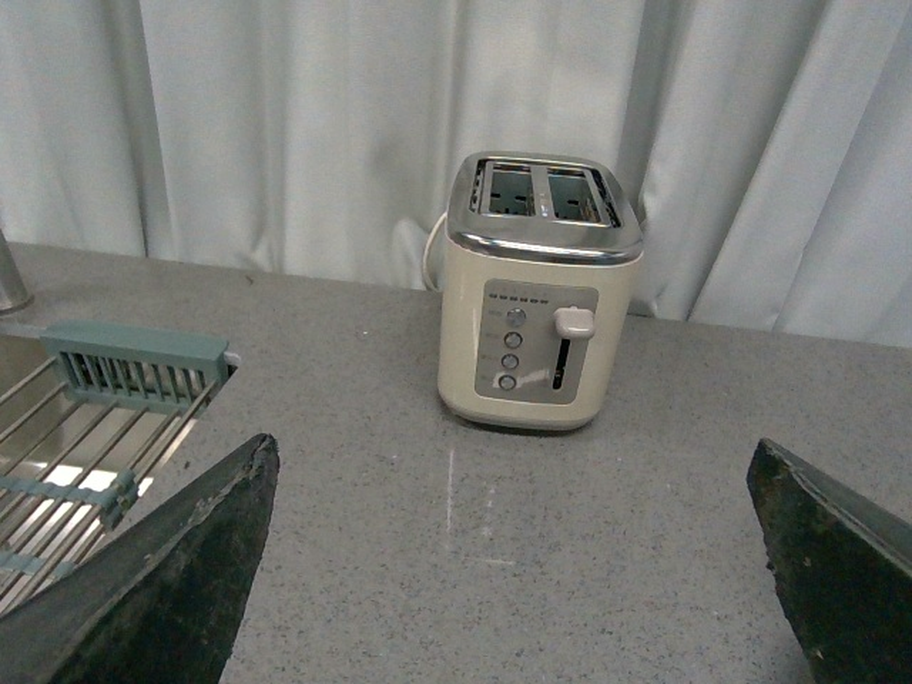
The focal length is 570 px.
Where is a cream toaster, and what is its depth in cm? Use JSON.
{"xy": [543, 242], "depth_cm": 40.2}
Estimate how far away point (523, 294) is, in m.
0.413
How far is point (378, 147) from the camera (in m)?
0.614
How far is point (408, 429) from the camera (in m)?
0.495
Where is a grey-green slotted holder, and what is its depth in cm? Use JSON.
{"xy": [150, 369], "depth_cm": 59.1}
